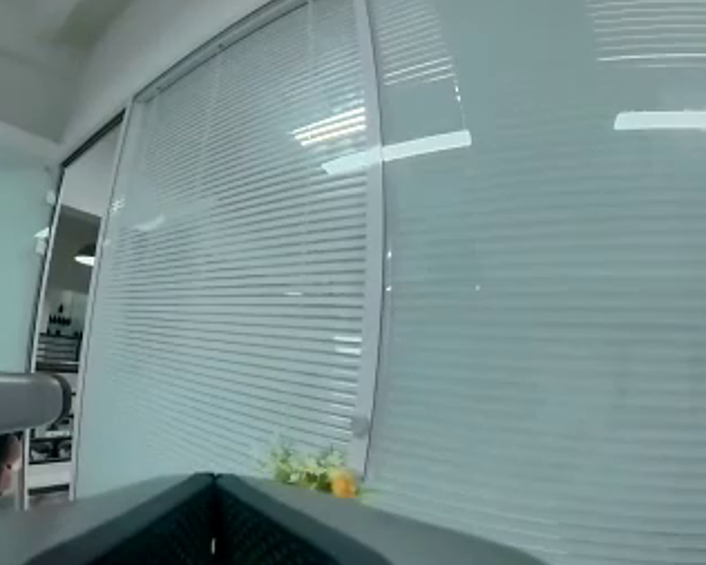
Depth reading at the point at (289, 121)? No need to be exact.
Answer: The camera is 83 cm from the point at (289, 121).
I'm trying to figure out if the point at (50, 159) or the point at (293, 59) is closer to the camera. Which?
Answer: The point at (293, 59) sits closer.
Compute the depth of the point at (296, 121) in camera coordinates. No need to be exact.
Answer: 81 cm from the camera.
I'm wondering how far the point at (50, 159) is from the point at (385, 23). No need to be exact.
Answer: roughly 225 cm
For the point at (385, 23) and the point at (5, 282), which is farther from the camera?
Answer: Looks like the point at (5, 282).
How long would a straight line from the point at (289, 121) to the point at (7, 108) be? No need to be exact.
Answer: They're about 219 cm apart.
